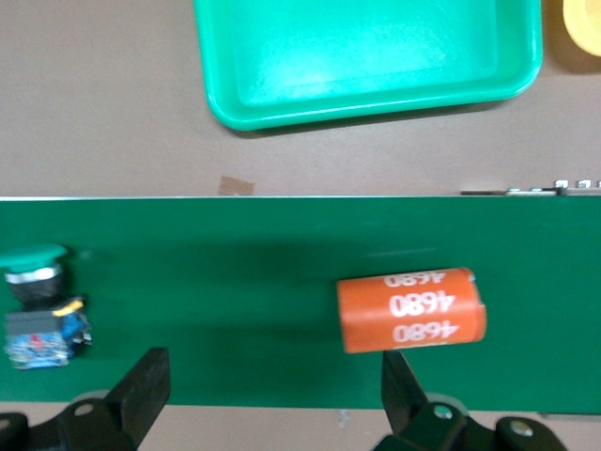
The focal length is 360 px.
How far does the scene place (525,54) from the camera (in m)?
0.269

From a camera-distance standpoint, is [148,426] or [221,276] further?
[221,276]

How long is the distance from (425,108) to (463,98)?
0.031 meters

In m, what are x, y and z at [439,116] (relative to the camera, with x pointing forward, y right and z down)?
(0.295, 0.111, -0.090)

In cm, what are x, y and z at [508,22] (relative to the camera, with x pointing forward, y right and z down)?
(27.5, 15.7, -15.7)

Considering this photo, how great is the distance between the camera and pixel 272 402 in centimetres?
25.3

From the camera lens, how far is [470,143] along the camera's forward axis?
0.297m

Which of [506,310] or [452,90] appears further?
[452,90]

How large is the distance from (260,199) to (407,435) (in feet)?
0.557

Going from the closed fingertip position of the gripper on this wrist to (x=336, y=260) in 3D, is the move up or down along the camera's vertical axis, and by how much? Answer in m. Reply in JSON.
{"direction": "up", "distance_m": 0.038}

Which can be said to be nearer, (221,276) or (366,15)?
(221,276)

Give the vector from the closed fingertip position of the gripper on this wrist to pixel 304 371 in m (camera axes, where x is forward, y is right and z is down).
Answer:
(0.086, 0.012, 0.040)

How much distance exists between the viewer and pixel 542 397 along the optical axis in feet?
0.808

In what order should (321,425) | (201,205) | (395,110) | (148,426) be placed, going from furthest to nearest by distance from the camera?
(321,425), (395,110), (201,205), (148,426)

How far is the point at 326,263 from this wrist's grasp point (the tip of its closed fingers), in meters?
0.089

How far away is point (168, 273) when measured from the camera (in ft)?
0.806

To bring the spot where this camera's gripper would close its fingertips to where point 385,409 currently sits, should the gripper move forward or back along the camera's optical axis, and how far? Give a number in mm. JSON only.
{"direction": "back", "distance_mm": 23}

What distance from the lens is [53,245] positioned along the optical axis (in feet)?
0.801

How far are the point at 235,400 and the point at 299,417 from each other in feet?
0.340

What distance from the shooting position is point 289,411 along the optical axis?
33.1 cm

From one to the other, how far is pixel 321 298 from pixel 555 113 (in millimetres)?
242

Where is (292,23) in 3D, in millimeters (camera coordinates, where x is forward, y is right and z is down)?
(290, -8, -164)

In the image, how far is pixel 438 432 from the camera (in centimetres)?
9.6

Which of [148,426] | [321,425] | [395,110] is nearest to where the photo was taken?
[148,426]

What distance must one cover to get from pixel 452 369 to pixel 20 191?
14.98 inches

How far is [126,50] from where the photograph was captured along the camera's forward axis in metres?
0.299

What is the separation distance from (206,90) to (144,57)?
71 millimetres
